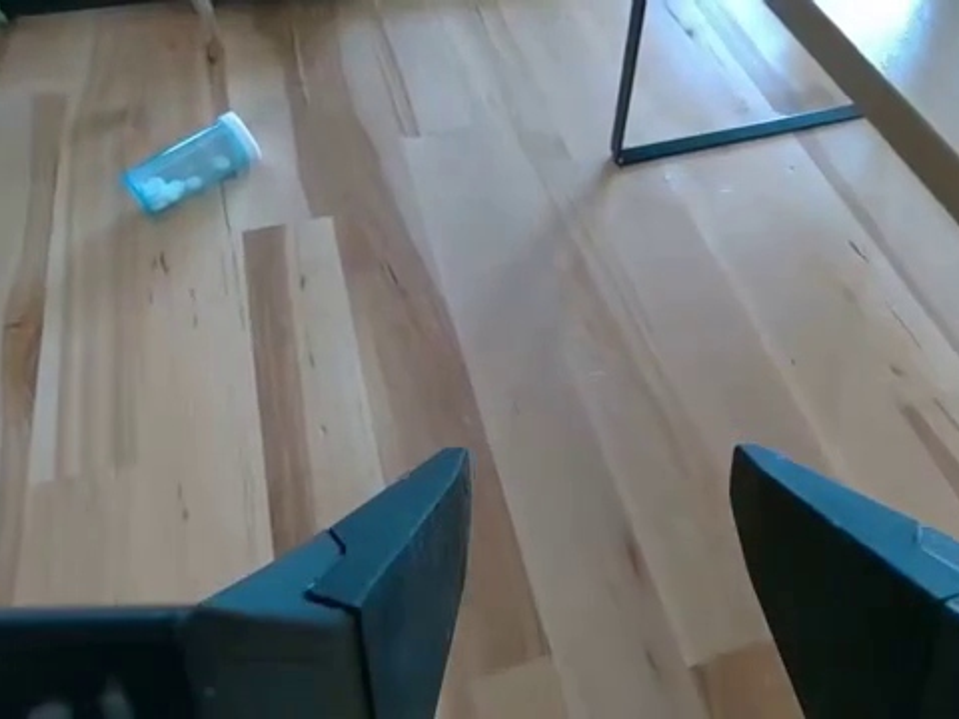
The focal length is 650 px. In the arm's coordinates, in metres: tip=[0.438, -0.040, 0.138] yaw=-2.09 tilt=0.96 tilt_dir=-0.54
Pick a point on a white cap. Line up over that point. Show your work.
White cap: at (228, 118)
Spot straight below the gripper: (568, 641)
Error right in the image ≈ -0.172 m
Error up in the image ≈ 0.236 m
Image right, in the arm's axes = (cos(yaw), sin(yaw)) = (cos(-2.09), sin(-2.09)) = (-0.496, -0.868)
Image up, in the arm's axes = (-sin(yaw), cos(yaw)) = (0.868, -0.496)
Move = error right · image right + error up · image up = -0.172 · (-0.496, -0.868) + 0.236 · (0.868, -0.496) = (0.290, 0.032) m
Goal = tip + move = (0.438, -0.040) + (0.290, 0.032) = (0.728, -0.008) m
Length of the move = √(0.290² + 0.032²) = 0.292 m
Already lined up (within 0.02 m)? 0.292 ≥ 0.02, so no
